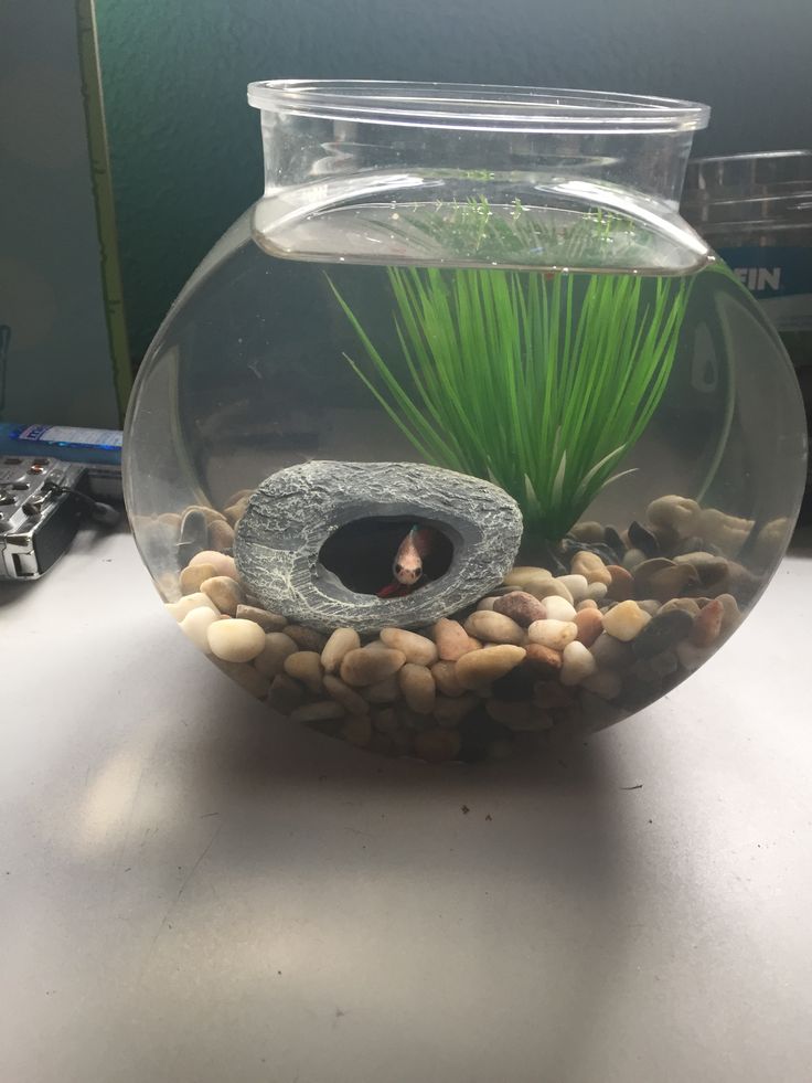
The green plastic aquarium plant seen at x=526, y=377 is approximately 4.6 inches in width.
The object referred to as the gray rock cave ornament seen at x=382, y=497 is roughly 4.1 inches long.
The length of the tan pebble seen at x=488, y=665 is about 1.0 inches.
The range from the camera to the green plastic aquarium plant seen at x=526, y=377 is 19.3 inches.
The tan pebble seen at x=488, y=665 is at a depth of 18.0 inches.
